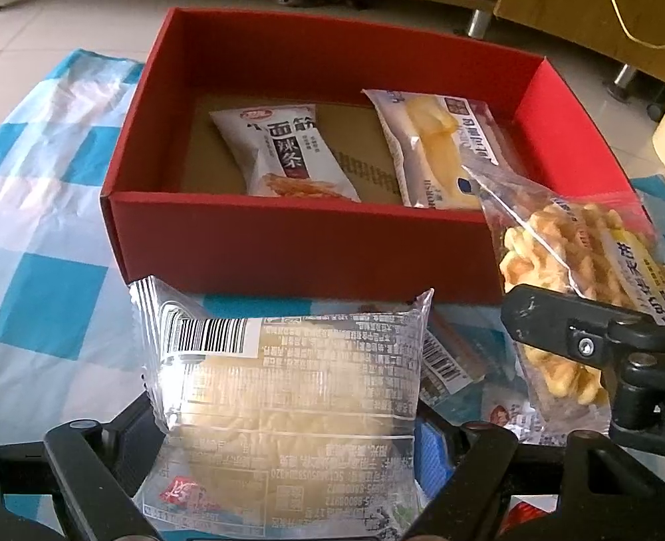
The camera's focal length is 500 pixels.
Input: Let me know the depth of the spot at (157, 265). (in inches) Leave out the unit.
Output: 8.8
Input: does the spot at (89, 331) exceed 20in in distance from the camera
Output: no
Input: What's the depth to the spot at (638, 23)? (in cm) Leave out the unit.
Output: 73.6
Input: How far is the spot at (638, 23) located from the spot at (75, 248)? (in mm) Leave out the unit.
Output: 995
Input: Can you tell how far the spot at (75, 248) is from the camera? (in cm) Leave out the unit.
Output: 25.4
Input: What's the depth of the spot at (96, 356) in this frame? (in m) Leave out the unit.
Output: 0.223
